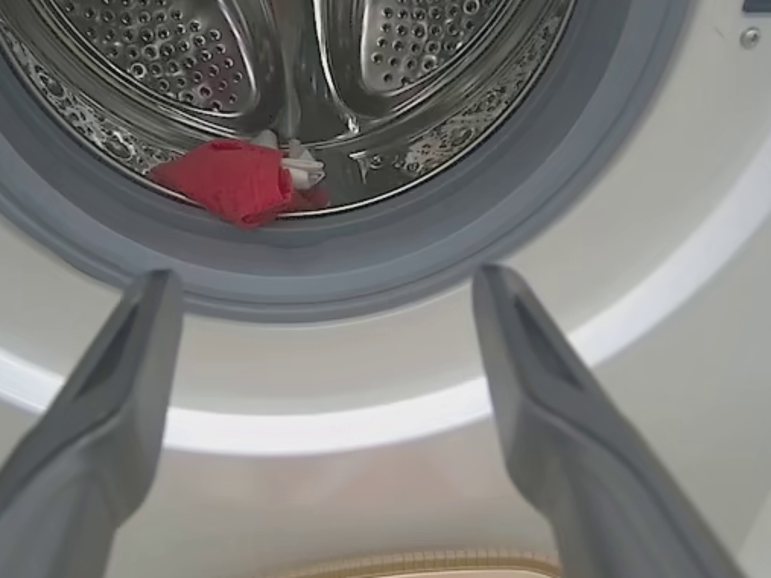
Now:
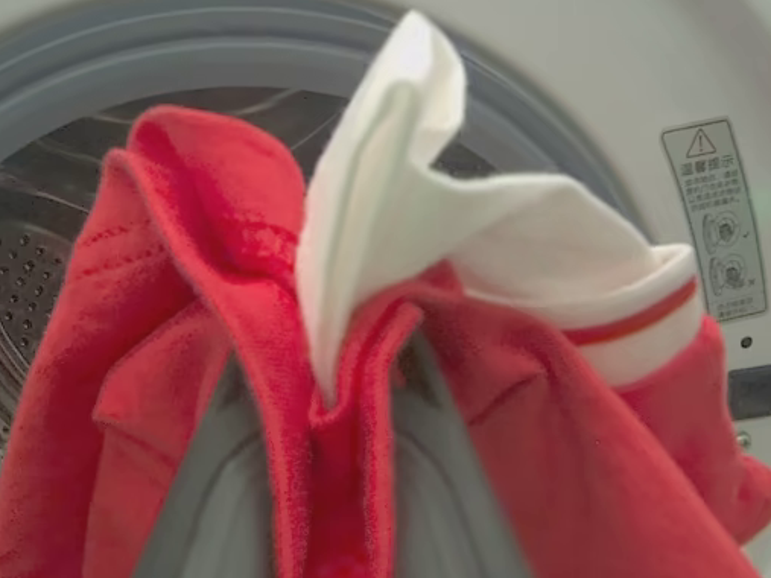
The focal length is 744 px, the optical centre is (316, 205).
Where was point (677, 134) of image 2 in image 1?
out of view
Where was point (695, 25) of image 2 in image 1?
out of view
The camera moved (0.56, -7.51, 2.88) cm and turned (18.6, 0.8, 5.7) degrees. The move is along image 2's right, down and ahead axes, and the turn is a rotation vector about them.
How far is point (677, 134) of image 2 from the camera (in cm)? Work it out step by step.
In image 1: out of view, so can't triangulate
Estimated depth ~ 25.0 cm
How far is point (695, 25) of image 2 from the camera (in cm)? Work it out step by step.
In image 1: out of view, so can't triangulate
Estimated depth ~ 24.3 cm
